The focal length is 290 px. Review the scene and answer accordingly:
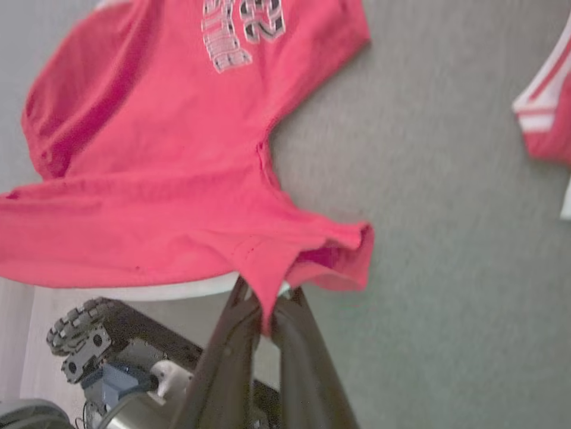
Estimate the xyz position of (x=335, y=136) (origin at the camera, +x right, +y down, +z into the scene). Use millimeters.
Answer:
(32, -51, 201)

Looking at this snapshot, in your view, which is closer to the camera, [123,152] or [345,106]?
[345,106]

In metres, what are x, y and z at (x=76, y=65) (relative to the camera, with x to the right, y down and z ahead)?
(-0.174, -0.125, 0.237)

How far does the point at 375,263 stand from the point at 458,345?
0.225 feet

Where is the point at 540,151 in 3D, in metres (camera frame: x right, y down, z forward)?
(0.134, -0.033, 0.162)

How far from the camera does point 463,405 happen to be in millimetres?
178

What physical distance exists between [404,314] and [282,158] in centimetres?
13.2

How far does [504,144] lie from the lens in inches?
6.77

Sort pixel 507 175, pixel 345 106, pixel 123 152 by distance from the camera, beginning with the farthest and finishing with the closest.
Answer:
pixel 123 152
pixel 345 106
pixel 507 175

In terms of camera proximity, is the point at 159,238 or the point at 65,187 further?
the point at 65,187

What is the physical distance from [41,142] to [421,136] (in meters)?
0.297

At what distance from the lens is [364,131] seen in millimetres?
196

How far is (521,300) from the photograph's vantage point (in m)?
0.168

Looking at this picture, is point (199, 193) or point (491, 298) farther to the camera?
point (199, 193)

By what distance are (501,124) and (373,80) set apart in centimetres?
7.7

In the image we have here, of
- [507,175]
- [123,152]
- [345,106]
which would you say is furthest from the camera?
[123,152]

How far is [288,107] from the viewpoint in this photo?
0.668 ft

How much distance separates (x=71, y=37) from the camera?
23.2cm

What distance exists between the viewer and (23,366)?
3.327 ft

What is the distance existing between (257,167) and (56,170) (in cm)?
18.7

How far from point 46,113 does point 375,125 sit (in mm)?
265

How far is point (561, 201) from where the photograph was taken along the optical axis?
163 mm

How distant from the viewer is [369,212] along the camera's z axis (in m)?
0.193
